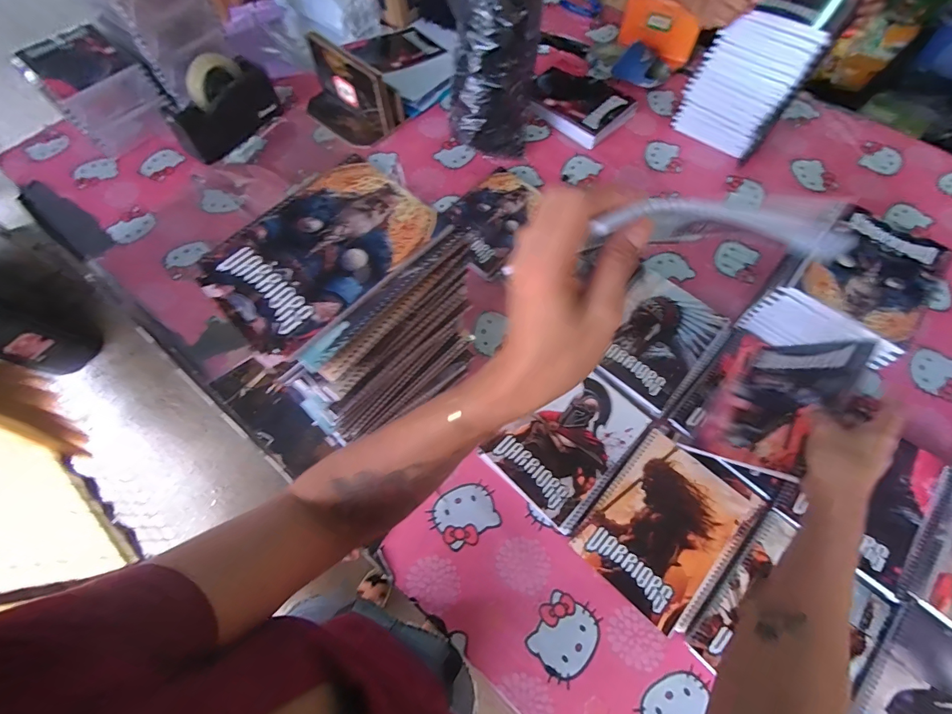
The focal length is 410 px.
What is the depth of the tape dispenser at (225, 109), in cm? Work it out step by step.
Endpoints: (176, 138), (261, 68)
Physical size ≈ 20.6 cm
Size in pixels = √((261 - 176)² + (138 - 68)²) = 110 px
Depth = focal length × physical size / size in pixels = 410 × 20.6 / 110 = 76.8 cm
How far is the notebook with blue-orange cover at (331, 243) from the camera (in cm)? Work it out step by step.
Endpoints: (228, 318), (403, 187)
Physical size ≈ 20.8 cm
Size in pixels = √((403 - 228)² + (318 - 187)²) = 219 px
Depth = focal length × physical size / size in pixels = 410 × 20.8 / 219 = 38.9 cm
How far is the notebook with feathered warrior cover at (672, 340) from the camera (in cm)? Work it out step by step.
Endpoints: (692, 294), (625, 392)
Physical size ≈ 17.9 cm
Size in pixels = √((692 - 625)² + (392 - 294)²) = 119 px
Depth = focal length × physical size / size in pixels = 410 × 17.9 / 119 = 61.7 cm
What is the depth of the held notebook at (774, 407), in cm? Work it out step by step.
Endpoints: (678, 407), (872, 407)
Physical size ≈ 24.3 cm
Size in pixels = 872 - 678 = 194 px
Depth = focal length × physical size / size in pixels = 410 × 24.3 / 194 = 51.4 cm
